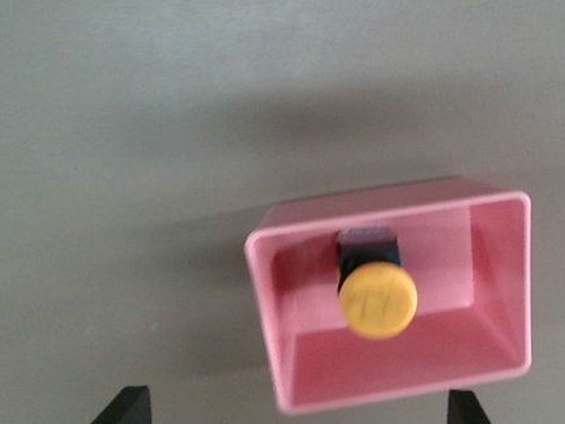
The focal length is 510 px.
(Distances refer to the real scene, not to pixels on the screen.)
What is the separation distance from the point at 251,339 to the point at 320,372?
0.193 feet

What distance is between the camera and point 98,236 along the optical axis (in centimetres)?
32.2

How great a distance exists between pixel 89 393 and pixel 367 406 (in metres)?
0.192

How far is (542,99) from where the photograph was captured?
11.62 inches

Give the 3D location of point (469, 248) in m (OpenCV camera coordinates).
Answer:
(0.123, 0.024, 0.322)

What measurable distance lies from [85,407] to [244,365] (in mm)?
112

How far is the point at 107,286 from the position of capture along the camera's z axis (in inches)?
13.05

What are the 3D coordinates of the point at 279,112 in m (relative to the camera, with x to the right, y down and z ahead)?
(-0.001, -0.058, 0.300)

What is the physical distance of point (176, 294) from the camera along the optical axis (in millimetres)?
333

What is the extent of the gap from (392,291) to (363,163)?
0.094 m

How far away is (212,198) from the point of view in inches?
12.40

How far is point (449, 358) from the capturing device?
296 mm

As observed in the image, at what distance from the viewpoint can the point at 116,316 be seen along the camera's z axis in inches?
13.29

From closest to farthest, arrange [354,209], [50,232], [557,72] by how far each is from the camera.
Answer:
[354,209], [557,72], [50,232]

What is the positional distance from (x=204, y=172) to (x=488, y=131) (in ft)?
0.577

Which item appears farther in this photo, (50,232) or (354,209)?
(50,232)

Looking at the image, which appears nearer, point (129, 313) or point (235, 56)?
point (235, 56)

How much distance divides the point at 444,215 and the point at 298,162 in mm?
100

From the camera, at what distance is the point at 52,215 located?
31.8 centimetres

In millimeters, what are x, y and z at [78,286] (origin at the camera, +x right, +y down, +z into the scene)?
(-127, 47, 332)

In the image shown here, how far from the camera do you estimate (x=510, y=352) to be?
0.934 ft

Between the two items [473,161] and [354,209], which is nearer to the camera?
[354,209]

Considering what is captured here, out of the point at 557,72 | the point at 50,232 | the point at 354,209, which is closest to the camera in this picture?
the point at 354,209
